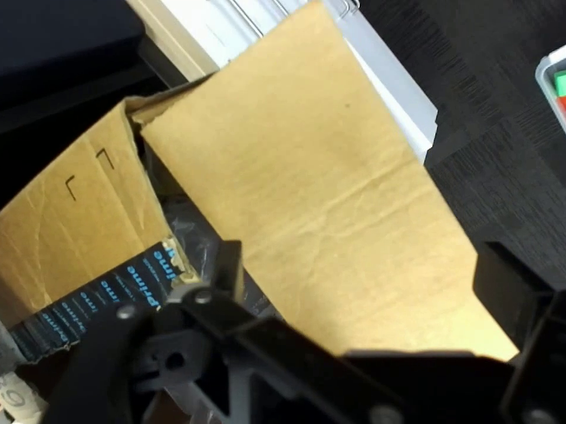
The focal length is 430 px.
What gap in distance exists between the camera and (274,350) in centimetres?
8.7

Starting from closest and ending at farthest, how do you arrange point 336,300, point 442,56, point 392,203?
1. point 392,203
2. point 336,300
3. point 442,56

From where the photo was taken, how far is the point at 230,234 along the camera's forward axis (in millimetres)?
257

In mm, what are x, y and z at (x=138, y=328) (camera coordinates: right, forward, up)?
(-34, 100, -27)

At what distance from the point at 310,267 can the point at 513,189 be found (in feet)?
4.213

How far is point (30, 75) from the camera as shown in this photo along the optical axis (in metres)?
0.340

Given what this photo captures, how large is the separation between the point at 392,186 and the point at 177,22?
16.11 inches

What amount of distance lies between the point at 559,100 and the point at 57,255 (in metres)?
1.298

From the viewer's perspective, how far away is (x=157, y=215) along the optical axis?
0.255 meters

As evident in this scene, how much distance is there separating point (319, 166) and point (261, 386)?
15.5 centimetres

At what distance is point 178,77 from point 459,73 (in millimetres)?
996

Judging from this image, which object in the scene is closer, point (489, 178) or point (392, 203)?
point (392, 203)

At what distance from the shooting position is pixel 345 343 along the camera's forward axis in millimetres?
271

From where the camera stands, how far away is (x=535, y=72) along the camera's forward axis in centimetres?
117.5

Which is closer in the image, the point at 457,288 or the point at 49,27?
the point at 457,288

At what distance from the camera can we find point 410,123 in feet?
3.057

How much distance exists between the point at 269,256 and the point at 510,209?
132.5cm

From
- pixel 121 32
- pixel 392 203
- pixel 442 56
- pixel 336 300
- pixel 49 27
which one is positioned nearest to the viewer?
pixel 392 203

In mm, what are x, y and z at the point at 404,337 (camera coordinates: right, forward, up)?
(74, 264, -76)

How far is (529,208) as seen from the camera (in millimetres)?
1346

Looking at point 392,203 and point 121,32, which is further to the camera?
point 121,32

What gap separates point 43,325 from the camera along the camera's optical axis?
1.100 feet

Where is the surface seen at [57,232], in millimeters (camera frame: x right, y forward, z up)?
(-148, 283, -13)
